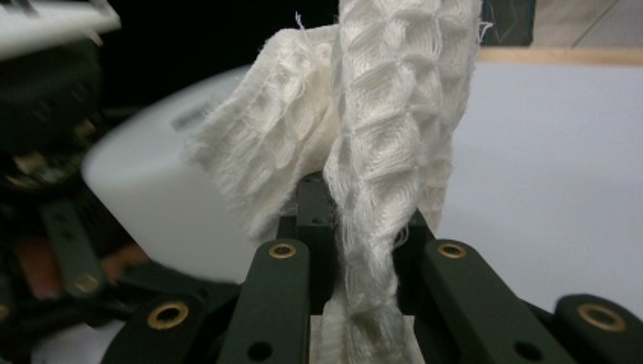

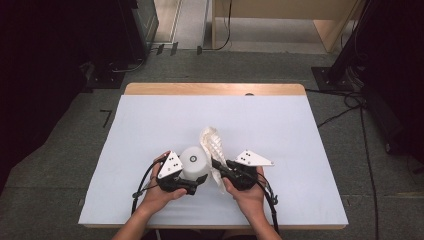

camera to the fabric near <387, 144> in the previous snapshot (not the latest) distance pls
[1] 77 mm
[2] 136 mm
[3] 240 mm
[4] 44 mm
1

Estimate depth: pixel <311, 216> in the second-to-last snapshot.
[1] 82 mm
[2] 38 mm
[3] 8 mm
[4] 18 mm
1

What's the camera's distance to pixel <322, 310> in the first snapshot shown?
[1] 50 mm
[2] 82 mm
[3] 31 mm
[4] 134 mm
2

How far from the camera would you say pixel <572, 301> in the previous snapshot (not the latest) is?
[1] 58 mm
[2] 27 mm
1

